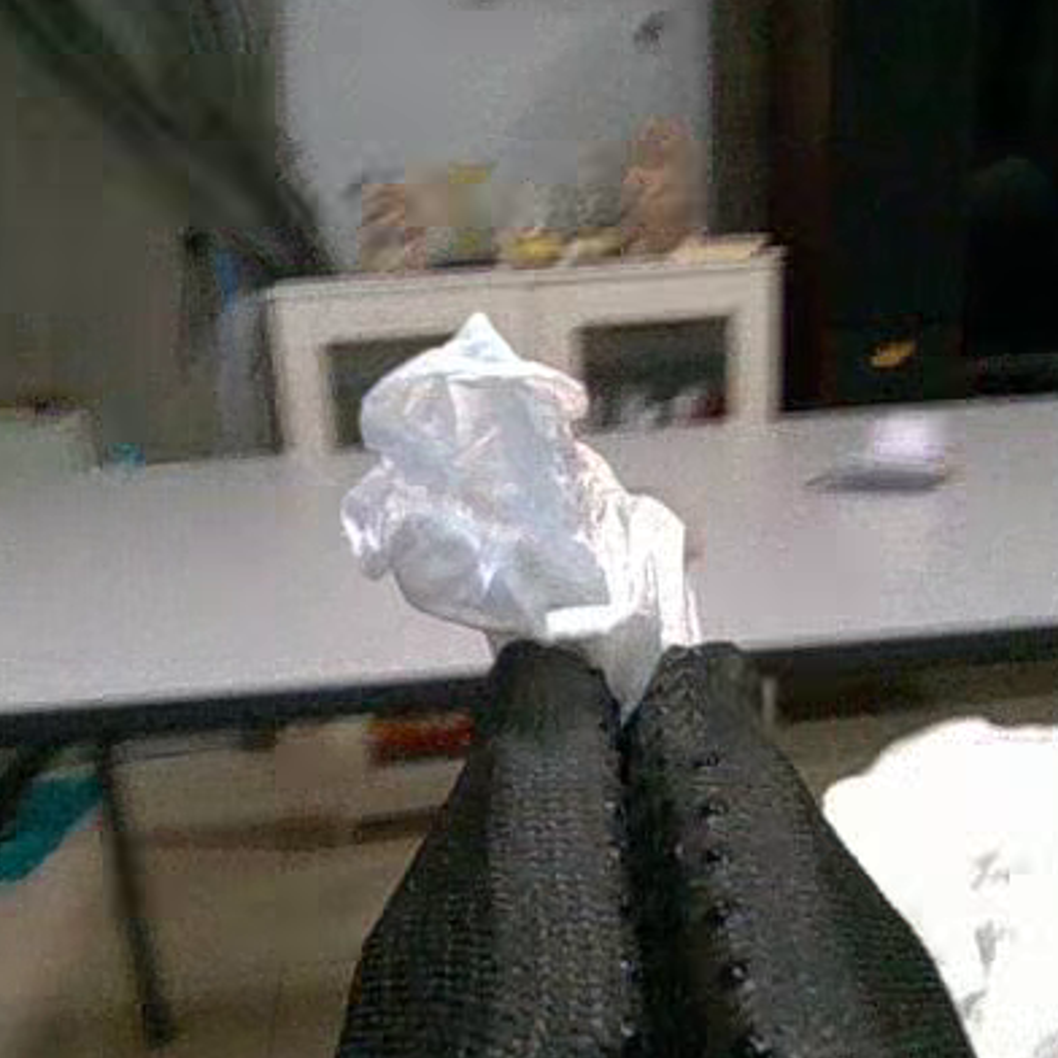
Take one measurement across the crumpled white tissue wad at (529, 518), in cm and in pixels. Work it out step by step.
True size ≈ 4.0 cm
Endpoints: (365, 400), (698, 640)
Apparent size = √((698 − 365)² + (640 − 400)²) = 410 px
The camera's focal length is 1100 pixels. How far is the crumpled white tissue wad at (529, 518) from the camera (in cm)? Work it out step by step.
Distance from the camera = focal length × true size / apparent size = 1100 × 4.0 / 410 = 10.7 cm
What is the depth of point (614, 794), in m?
0.073
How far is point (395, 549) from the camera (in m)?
0.104
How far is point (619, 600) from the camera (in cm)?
9.5
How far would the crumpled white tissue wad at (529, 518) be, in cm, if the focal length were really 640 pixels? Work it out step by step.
Distance from the camera = focal length × true size / apparent size = 640 × 4.0 / 410 = 6.2 cm
